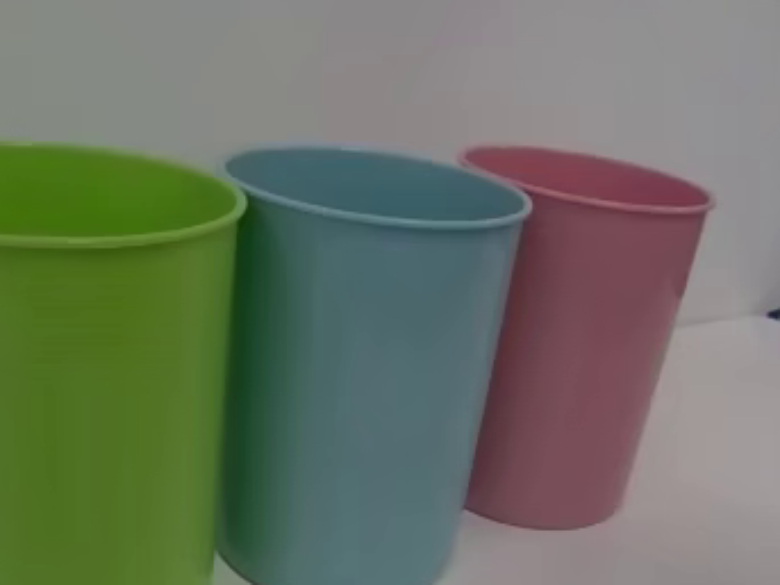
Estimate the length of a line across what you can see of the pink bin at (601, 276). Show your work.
Actual span ≈ 26.1 cm
Edges: (587, 155), (587, 524)
Span in the image = 524 − 155 = 369 px
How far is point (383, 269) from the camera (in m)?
0.40
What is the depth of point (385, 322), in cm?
41.6
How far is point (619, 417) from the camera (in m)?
0.57
